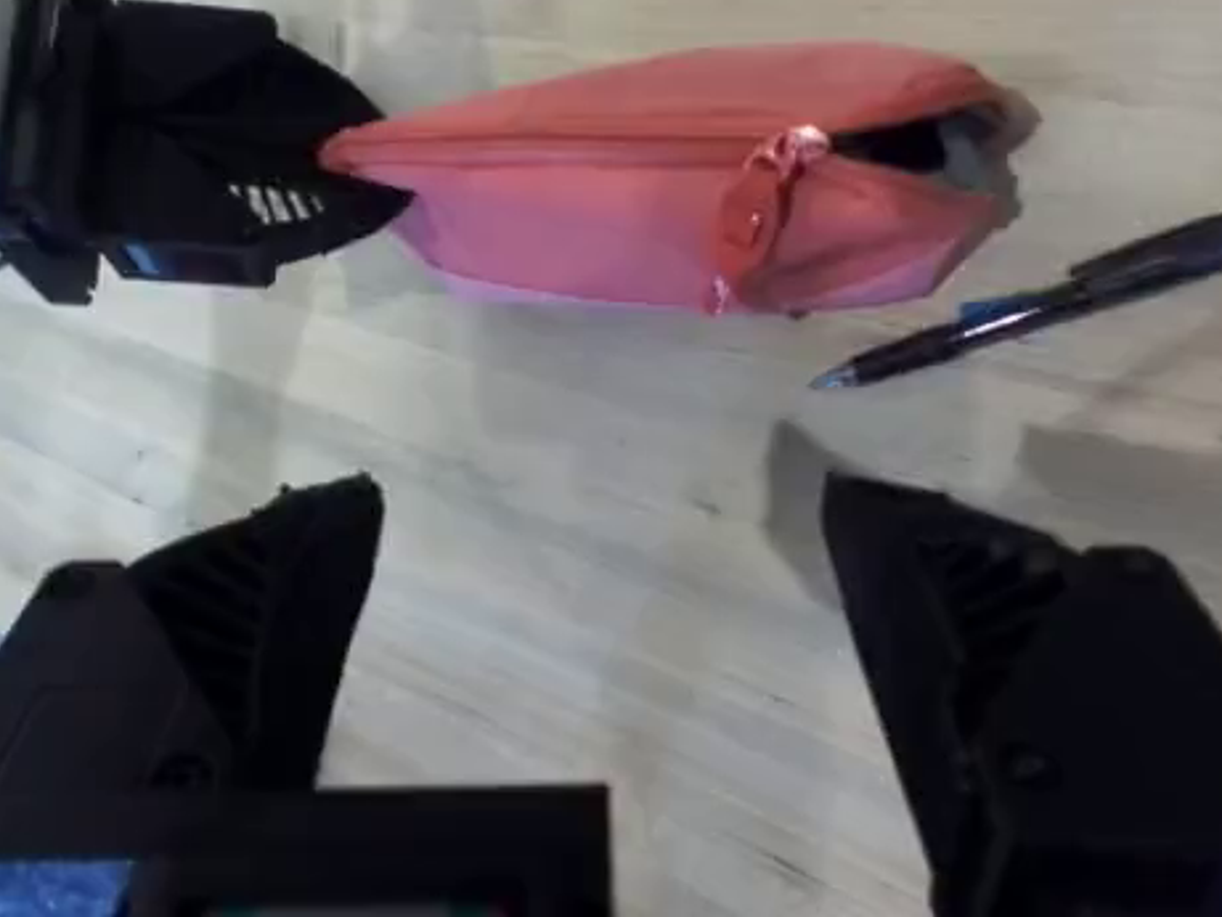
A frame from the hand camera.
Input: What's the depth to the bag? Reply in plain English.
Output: The bag sits about 27.9 centimeters away.
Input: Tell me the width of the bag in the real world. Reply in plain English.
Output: 7.8 centimeters or so.
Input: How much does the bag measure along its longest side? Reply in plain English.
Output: Around 18.6 centimeters, longest side.
